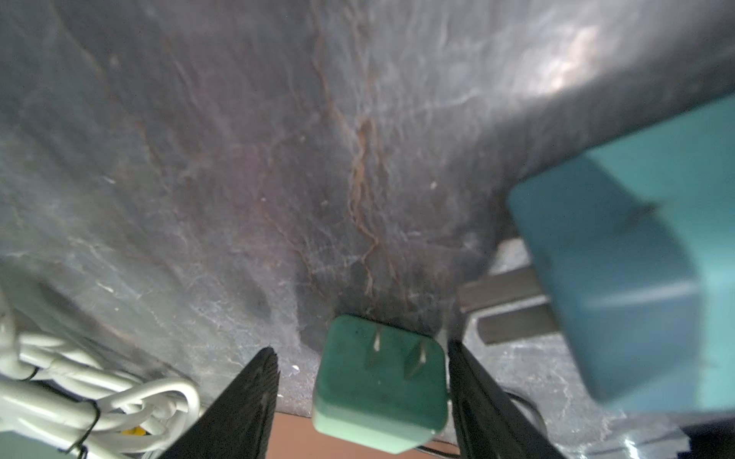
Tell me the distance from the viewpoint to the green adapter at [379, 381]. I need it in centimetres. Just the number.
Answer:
8.3
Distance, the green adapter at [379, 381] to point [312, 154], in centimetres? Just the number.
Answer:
7.0
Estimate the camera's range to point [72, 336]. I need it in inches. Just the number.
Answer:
6.4
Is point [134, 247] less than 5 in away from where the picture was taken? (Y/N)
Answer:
Y.
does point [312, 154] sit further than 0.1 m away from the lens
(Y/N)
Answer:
N.
